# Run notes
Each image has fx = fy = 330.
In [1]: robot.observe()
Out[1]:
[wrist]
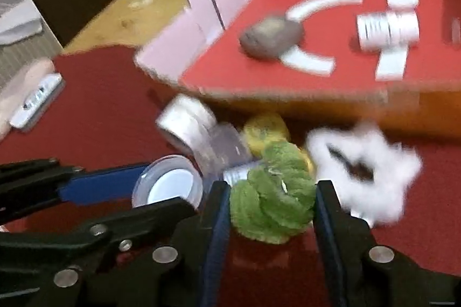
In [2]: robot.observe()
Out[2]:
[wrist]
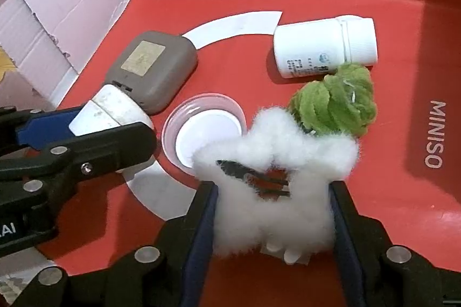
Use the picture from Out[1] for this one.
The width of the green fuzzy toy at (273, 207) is 30 millimetres.
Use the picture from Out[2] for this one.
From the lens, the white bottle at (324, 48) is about 148 millimetres away.
